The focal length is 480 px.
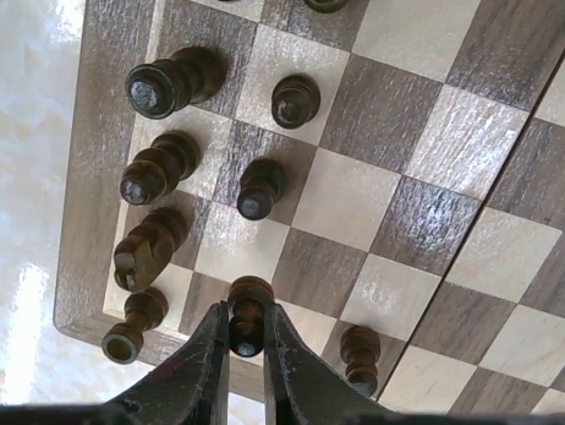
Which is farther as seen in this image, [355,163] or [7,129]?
[7,129]

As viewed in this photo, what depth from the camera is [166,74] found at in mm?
117

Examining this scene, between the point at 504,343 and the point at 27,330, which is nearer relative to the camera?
the point at 504,343

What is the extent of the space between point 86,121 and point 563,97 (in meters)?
0.155

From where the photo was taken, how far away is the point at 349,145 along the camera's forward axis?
0.162 metres

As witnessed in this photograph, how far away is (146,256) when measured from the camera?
0.150m

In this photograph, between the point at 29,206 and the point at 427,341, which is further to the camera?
the point at 29,206

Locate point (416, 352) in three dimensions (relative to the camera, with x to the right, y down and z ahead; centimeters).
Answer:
(5.3, 5.5, 18.8)

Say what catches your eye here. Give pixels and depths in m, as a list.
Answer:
- dark pawn [248, 299]: 0.152 m

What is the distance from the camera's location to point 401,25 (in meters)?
0.147

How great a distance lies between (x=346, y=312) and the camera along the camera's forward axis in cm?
18.5

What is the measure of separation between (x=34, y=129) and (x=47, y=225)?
4.4 cm

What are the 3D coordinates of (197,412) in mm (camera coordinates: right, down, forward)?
(-13, 29, 68)

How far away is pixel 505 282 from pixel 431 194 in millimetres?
44

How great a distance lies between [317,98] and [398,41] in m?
0.029

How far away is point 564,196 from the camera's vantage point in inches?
6.30

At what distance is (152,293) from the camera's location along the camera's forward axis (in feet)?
0.614

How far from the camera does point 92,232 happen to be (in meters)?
0.184
